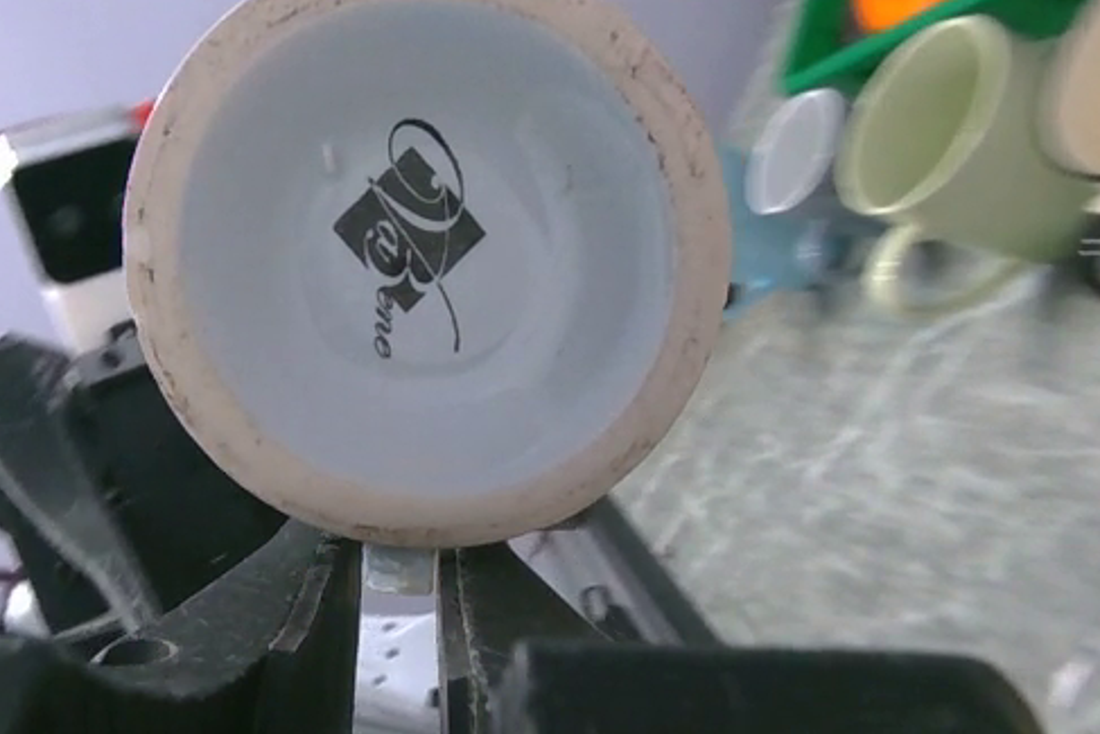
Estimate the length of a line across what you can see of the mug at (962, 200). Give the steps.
Real size ≈ 12.5 cm
Edge pixels: (910, 42), (993, 291)
Apparent size = √((993 − 910)² + (291 − 42)²) = 262 px
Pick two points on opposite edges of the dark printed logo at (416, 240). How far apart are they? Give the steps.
Real size ≈ 1.3 cm
Edge pixels: (361, 259), (474, 221)
Apparent size = √((474 − 361)² + (259 − 221)²) = 119 px
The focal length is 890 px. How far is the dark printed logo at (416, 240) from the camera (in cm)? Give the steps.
Distance = focal length × real size / apparent size = 890 × 1.3 / 119 = 9.7 cm
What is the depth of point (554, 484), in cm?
10.2
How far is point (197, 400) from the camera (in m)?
0.100
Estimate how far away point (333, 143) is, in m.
0.097
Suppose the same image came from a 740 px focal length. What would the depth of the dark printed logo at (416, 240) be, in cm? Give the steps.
Distance = focal length × real size / apparent size = 740 × 1.3 / 119 = 8.1 cm
